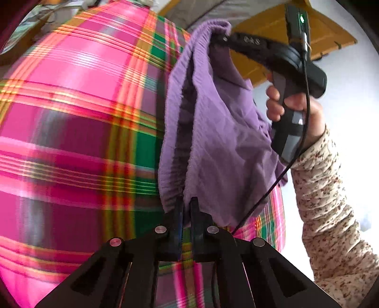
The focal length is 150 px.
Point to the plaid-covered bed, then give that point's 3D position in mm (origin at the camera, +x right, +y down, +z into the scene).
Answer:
[78,132], at (-83, -23, 85)

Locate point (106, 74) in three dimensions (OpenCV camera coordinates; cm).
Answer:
(-8.3, -9.0, 11.2)

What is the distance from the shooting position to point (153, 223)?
0.110 m

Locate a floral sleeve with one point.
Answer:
[331,201]

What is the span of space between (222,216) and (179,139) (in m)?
0.097

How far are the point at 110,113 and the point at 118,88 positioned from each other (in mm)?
32

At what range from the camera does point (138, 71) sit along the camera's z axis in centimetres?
14.3

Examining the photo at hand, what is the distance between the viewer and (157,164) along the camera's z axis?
0.427ft

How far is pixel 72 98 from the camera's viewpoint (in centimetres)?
8.4

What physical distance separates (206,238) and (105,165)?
8.5cm

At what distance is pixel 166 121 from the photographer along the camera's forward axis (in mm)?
142

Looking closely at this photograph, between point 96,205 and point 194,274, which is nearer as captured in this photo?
point 96,205

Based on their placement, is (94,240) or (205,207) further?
(205,207)

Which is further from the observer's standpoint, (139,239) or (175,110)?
(175,110)

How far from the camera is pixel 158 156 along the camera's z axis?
13.2cm

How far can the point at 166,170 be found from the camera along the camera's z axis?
0.428 ft

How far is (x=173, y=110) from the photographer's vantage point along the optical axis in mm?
152

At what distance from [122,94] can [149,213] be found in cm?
11.3

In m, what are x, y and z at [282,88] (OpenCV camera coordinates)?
(0.135, -0.108, 0.159)
